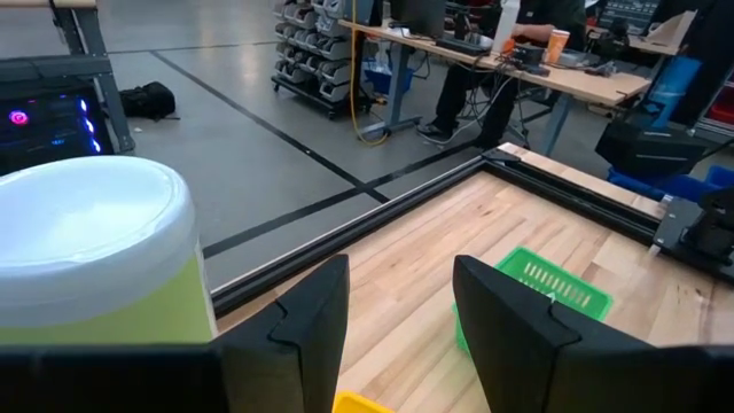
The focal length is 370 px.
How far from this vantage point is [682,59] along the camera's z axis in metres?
3.066

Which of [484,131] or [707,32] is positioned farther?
[707,32]

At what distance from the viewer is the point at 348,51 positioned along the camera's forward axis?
9.596 ft

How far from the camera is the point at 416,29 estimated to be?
2.419m

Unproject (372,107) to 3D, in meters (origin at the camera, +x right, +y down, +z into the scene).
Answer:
(0.019, -0.945, 3.425)

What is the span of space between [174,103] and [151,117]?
0.211 m

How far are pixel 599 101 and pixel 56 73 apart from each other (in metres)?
2.643

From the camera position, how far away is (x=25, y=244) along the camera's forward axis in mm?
155

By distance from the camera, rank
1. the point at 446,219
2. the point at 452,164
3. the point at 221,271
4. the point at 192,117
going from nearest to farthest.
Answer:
the point at 446,219 → the point at 221,271 → the point at 452,164 → the point at 192,117

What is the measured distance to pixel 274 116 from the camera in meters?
3.092

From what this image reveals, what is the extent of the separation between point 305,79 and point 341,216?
180.6cm

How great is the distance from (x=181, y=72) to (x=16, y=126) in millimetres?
2208

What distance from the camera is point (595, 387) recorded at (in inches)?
1.96

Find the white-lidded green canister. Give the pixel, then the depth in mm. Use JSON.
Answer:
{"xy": [99, 252], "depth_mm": 159}

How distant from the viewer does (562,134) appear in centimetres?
317.4

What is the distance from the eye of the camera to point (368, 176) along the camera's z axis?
95.88 inches

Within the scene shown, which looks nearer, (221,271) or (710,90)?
(221,271)

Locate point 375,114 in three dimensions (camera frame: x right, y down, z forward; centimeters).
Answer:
(4.9, -85.4, 331.8)
